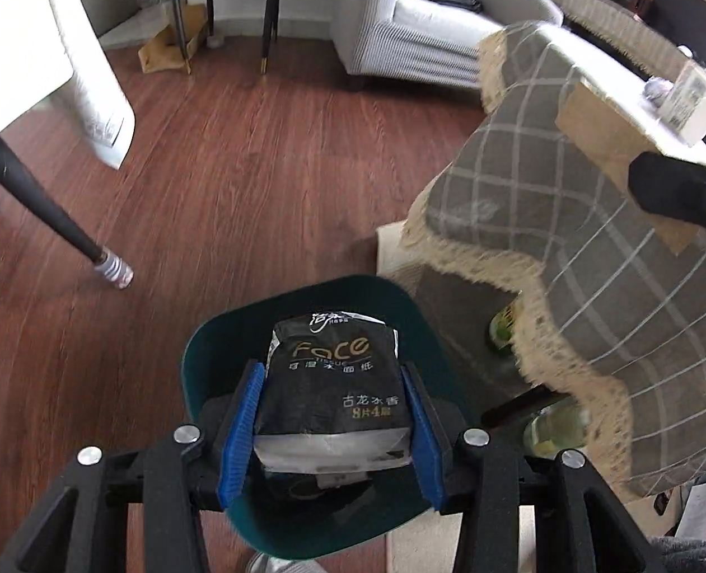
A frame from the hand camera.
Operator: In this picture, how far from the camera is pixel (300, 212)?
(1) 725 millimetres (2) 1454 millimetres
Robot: 1
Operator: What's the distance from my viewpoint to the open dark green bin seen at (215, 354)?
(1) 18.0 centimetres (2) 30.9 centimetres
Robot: 2
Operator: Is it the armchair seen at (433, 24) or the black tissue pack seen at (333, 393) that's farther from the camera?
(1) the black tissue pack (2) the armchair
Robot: 2
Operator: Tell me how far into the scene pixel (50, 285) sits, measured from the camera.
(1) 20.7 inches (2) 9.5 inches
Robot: 1
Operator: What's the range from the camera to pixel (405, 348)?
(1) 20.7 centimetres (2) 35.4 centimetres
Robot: 2
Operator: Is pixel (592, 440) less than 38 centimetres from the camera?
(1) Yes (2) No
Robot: 1
